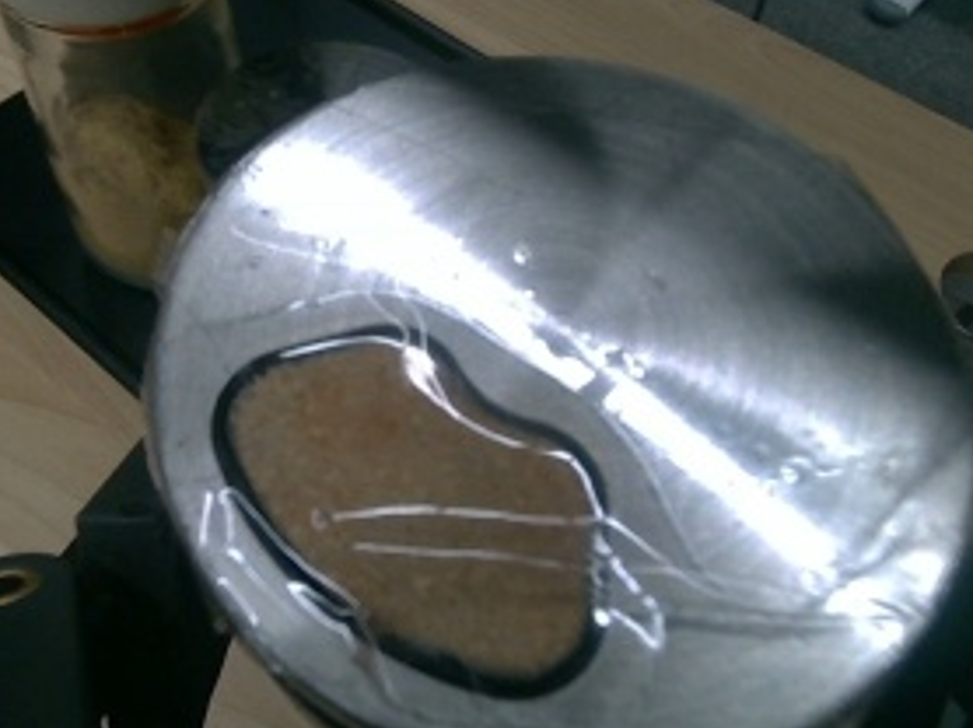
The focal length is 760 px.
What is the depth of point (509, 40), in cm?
35.1
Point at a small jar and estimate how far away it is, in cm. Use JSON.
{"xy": [113, 12], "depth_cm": 16.6}
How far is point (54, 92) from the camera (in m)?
0.19
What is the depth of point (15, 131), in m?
0.29
